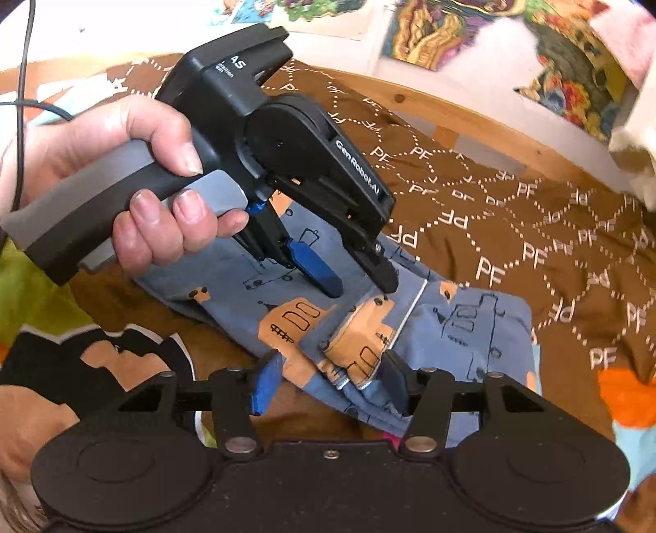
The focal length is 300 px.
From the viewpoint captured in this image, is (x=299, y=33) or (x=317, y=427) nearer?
(x=317, y=427)

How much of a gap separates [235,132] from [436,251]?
0.223m

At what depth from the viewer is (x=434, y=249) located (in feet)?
0.961

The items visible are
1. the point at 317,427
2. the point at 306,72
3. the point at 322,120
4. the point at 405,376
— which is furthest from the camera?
the point at 306,72

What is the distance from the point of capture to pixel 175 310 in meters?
0.181

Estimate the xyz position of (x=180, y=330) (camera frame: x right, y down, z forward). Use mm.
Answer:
(-94, 29, 172)

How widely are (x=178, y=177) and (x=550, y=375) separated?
29.2 centimetres

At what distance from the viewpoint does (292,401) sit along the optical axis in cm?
16.0

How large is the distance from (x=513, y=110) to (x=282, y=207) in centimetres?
52.9

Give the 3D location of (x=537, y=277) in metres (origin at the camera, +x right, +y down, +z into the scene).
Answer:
(0.220, -0.006, 0.275)

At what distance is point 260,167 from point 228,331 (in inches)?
3.65

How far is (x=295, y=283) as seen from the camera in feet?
0.697

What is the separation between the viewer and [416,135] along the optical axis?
49.1 centimetres

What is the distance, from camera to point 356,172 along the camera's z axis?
0.145 metres

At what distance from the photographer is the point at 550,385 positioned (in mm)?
189

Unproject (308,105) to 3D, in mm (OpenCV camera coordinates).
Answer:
(-11, -83, 127)

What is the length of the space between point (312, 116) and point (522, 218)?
386 mm

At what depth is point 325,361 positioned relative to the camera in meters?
0.162

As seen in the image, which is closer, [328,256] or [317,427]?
[317,427]

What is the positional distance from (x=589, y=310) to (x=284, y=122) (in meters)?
0.323

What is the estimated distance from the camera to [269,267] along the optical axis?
0.223 metres

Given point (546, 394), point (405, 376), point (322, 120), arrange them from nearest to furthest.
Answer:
1. point (405, 376)
2. point (322, 120)
3. point (546, 394)

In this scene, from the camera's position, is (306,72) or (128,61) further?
(306,72)
